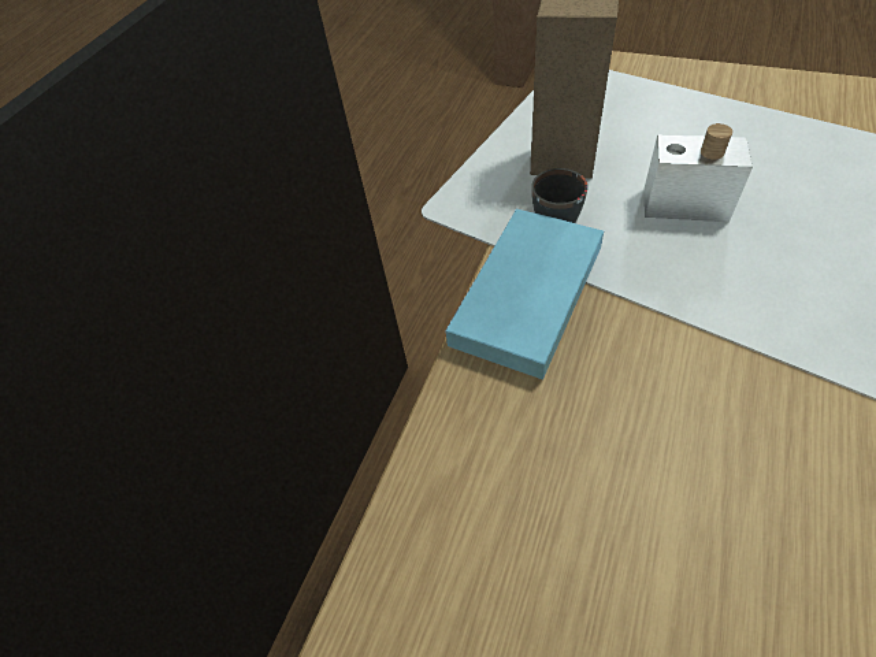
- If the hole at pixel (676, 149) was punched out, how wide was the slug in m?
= 0.015
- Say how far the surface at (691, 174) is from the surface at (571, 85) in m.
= 0.120
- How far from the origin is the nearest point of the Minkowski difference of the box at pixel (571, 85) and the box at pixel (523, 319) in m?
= 0.071
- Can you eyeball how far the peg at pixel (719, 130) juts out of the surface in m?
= 0.020
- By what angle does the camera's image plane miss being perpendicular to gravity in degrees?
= 37
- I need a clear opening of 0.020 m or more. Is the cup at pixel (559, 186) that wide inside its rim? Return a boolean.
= True
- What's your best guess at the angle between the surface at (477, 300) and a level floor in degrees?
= 0
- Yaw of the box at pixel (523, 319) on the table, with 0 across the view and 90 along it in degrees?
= 64
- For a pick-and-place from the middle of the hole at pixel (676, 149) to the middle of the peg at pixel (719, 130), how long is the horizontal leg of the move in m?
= 0.027
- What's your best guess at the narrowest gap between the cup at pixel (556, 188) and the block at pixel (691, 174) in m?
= 0.052
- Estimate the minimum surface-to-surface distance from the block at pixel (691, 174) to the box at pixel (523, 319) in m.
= 0.055
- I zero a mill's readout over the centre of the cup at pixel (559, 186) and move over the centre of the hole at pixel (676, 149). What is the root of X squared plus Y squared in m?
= 0.092
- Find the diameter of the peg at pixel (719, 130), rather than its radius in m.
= 0.019
